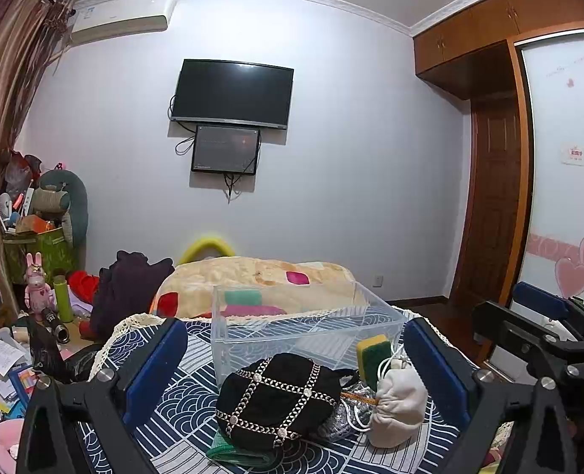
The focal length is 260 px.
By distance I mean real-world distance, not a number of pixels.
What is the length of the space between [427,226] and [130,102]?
2.457m

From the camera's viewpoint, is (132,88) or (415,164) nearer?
(132,88)

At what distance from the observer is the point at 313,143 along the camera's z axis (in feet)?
5.421

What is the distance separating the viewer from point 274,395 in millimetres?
200

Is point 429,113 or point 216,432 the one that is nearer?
point 216,432

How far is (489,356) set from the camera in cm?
108.7

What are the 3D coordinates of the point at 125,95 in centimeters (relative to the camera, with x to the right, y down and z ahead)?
(-109.5, -93.6, 126.8)

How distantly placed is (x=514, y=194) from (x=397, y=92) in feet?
4.040

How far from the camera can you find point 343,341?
293 millimetres

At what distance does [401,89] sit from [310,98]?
2.658 ft

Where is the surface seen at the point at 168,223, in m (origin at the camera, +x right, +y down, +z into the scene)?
(-0.783, -0.088, 1.519)

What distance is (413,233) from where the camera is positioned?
1994mm

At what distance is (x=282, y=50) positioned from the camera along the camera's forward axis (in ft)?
4.812

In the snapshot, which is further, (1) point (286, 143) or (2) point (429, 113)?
(2) point (429, 113)

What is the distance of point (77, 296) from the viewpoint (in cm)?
79.2

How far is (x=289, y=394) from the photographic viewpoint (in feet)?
0.661

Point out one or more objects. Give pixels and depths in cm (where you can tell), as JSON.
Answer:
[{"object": "clear plastic bin", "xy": [309, 324]}, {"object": "green cloth", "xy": [237, 455], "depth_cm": 16.5}, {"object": "gold lattice", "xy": [275, 404], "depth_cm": 19.3}, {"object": "beige blanket", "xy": [254, 281]}, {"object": "white drawstring bag", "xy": [398, 408], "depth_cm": 17.9}, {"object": "yellow-green sponge", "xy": [374, 353], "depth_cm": 26.5}]

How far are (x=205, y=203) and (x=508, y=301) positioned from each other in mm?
1876
